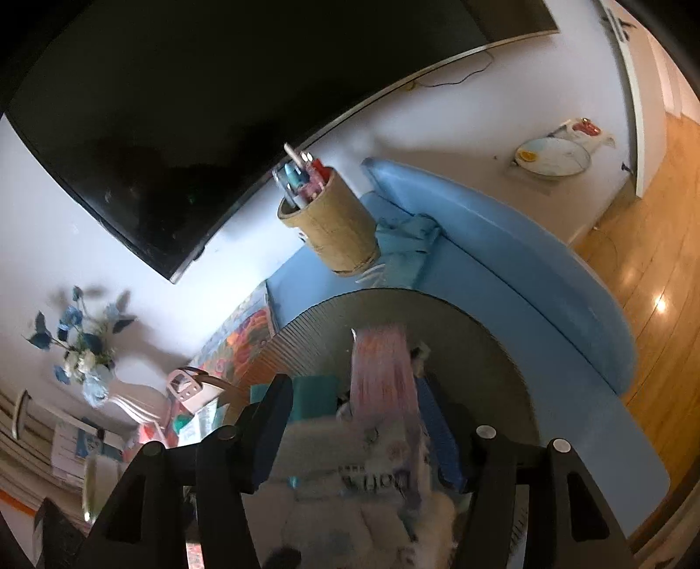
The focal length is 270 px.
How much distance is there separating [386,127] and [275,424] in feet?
1.63

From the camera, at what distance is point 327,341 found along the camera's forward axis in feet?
0.83

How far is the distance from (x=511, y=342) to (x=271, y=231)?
41.6cm

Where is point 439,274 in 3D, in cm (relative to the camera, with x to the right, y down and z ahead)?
(9.5, -3.9, 28.4)

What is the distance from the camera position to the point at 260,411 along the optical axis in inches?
3.46

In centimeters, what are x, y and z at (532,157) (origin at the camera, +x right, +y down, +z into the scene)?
(45.1, -38.3, 48.7)

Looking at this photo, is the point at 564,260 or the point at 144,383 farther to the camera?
the point at 144,383

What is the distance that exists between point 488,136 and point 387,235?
17.30 inches

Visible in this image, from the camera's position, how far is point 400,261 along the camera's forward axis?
0.30m

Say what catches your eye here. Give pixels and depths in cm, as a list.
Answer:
- bamboo pen holder [332,227]: 30.6 cm
- white printed packet [363,477]: 14.6 cm
- pack [383,372]: 18.1 cm

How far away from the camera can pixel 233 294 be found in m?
0.50

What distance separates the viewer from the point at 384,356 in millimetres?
189

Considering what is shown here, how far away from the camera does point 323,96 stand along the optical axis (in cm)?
26.0

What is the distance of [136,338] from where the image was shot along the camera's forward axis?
46.2 centimetres

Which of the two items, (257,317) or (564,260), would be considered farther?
(257,317)

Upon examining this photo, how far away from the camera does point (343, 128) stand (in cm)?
38.6

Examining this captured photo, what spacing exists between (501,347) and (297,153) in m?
0.30

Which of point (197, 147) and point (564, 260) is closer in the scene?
point (564, 260)
